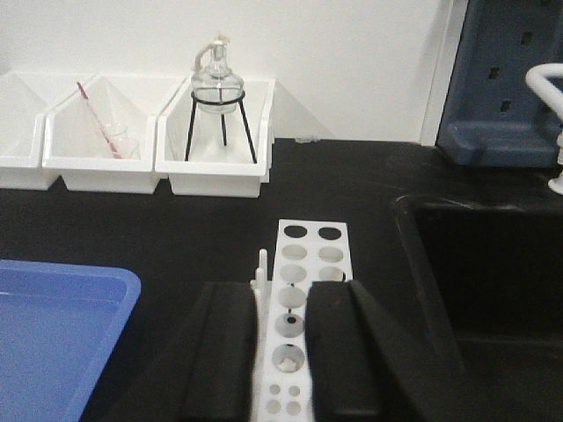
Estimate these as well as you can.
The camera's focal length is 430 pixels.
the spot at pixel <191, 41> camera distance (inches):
28.9
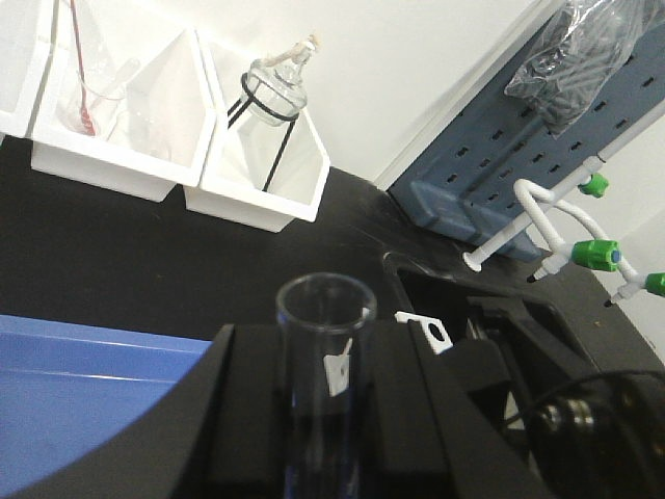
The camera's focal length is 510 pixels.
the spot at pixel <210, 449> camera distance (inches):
3.1
